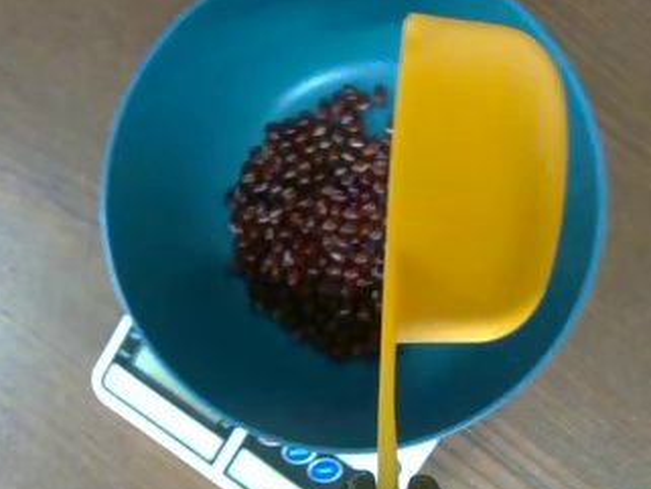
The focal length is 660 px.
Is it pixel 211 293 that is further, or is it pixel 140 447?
pixel 140 447

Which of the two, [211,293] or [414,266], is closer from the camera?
[414,266]

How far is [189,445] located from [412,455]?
10.6 centimetres

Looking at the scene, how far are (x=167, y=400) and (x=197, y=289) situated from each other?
0.083m

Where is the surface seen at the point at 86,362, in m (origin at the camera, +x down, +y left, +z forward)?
(0.060, 0.120, 0.347)

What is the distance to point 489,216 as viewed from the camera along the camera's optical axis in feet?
0.360

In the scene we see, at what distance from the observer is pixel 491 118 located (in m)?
0.111

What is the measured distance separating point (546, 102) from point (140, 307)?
6.58 inches

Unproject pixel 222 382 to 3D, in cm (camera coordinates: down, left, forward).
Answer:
(4.9, 3.6, 23.8)

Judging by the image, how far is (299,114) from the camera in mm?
288

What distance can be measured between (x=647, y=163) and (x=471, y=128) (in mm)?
225

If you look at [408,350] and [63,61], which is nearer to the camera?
[408,350]

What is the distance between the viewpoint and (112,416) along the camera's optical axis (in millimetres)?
343

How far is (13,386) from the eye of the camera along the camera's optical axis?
0.355m

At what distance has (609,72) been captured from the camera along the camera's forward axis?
30.1 cm

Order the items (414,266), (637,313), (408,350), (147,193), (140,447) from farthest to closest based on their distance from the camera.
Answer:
1. (140,447)
2. (637,313)
3. (408,350)
4. (147,193)
5. (414,266)

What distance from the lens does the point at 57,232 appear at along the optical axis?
0.353 meters

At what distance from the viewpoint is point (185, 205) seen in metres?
0.269

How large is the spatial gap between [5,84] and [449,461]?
11.67 inches

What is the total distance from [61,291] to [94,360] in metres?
0.039

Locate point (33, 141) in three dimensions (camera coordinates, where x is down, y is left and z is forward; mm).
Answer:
(-53, 148, 358)

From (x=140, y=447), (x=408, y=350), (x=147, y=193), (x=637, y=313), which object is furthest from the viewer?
(x=140, y=447)

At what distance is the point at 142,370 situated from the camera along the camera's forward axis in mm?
322
